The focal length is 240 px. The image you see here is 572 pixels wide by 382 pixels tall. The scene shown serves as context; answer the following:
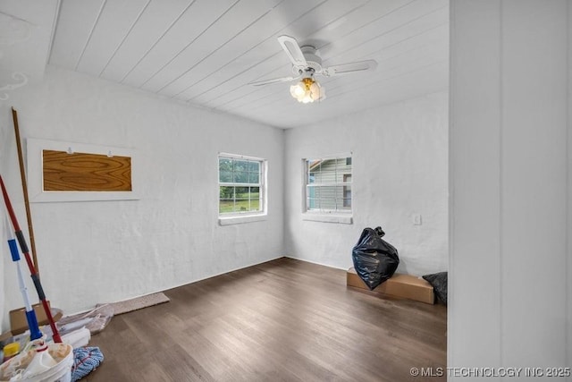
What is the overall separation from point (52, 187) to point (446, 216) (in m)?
4.23

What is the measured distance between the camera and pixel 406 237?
3.28m

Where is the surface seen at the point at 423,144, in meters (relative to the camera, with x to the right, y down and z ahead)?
(1.77, -0.60, 3.14)

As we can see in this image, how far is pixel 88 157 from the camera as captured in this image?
2506 millimetres

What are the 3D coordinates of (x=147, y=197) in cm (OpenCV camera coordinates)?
(-169, 8, 296)

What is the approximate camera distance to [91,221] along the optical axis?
256 cm

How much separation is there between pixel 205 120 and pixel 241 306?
254 centimetres

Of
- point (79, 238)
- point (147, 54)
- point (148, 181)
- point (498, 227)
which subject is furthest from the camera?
point (148, 181)

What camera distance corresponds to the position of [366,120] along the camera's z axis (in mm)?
3619

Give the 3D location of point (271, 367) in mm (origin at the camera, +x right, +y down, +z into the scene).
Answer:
(-104, 1239, 1714)

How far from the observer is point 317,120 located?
4.12 metres

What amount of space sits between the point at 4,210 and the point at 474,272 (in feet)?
10.5

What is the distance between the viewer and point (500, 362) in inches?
35.4

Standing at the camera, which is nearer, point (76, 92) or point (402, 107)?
point (76, 92)

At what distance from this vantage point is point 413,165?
10.6 feet

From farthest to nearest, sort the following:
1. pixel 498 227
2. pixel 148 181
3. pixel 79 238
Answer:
pixel 148 181, pixel 79 238, pixel 498 227

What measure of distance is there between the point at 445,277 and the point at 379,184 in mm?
1394

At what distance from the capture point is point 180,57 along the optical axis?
2158mm

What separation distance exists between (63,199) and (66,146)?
525mm

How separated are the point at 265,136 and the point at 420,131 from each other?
96.5 inches

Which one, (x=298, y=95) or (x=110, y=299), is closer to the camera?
(x=298, y=95)

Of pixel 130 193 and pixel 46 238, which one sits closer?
pixel 46 238

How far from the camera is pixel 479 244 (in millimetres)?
929
